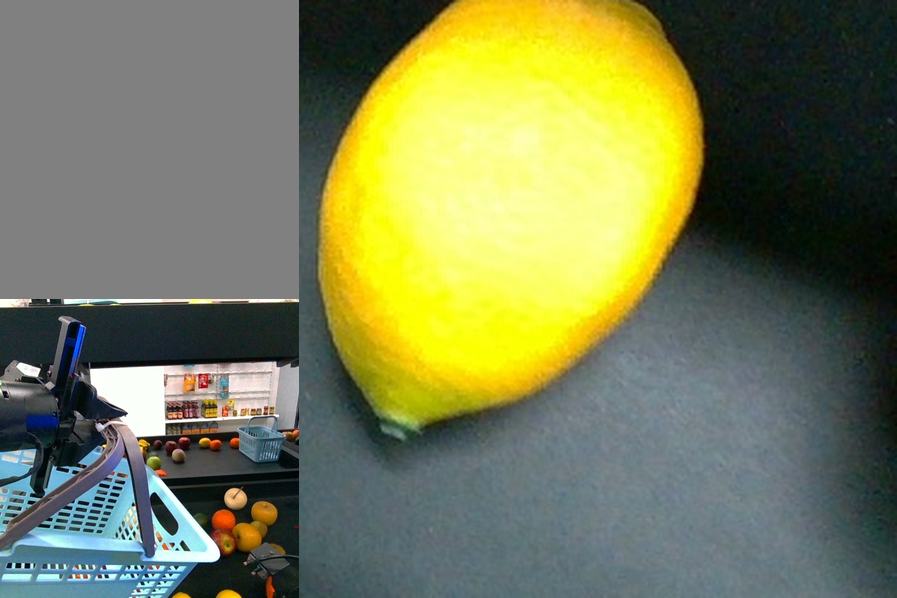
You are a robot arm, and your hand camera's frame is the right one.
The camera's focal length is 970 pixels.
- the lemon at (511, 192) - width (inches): 3.1
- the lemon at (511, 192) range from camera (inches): 6.0
